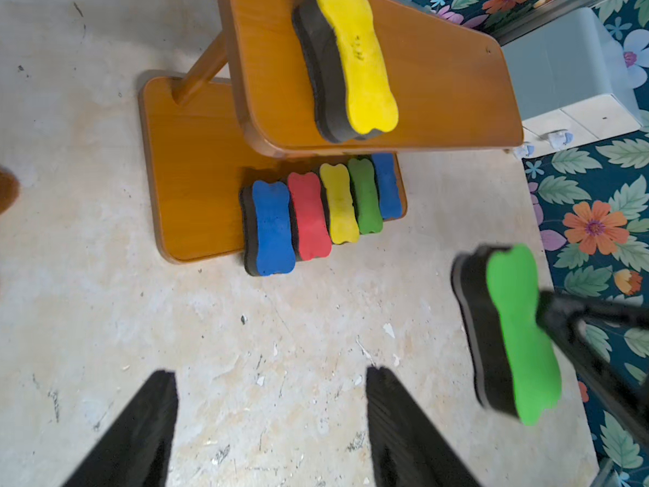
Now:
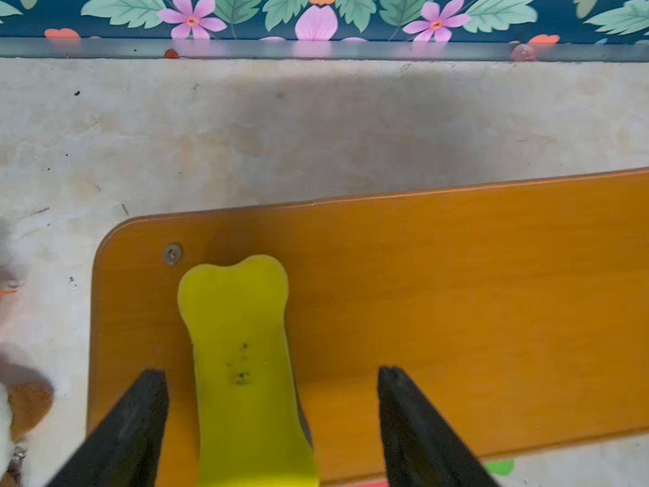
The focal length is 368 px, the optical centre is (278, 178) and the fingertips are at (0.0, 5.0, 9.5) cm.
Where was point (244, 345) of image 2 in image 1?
[357, 37]
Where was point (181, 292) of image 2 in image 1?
out of view
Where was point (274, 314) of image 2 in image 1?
[368, 25]
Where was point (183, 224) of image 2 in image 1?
out of view
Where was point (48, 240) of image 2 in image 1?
out of view
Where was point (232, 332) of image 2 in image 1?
[350, 27]
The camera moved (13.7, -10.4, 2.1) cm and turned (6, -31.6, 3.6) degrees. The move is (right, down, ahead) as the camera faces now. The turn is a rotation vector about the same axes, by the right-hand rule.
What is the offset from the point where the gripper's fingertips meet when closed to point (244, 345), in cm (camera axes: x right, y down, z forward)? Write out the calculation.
In image 1: (357, 37)
Lens distortion: small
Without the rotation = (357, 37) rotated by (-6, 31.6, -3.6) degrees = (607, 28)
Disparity in x = 607 − 244 = 363 px
Pixels from centre = 607 − 278 = 329 px
Depth = (focal length × move right − pixels from centre × move ahead) / disparity = (368 × 13.7 − 329 × 2.1) / 363 = (5041.6 − 690.9) / 363 = 4350.7 / 363 = 12.0 cm
Right of the camera ≈ -1.1 cm
Down from the camera ≈ 5.1 cm
Offset = (right, down, depth) − fingertips = (-1.1, 5.1, 12.0) − (0.0, 5.0, 9.5) = (-1.1, 0.1, 2.5) cm
Between the fingers? no
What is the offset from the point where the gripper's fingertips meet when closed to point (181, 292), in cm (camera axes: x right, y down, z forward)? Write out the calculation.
In image 1: out of view, so can't triangulate
Estimated depth ≈ 12.5 cm
Right of the camera ≈ -3.3 cm
Down from the camera ≈ 3.6 cm
Offset = (right, down, depth) − fingertips = (-3.3, 3.6, 12.5) − (0.0, 5.0, 9.5) = (-3.3, -1.4, 3.0) cm
Between the fingers? no
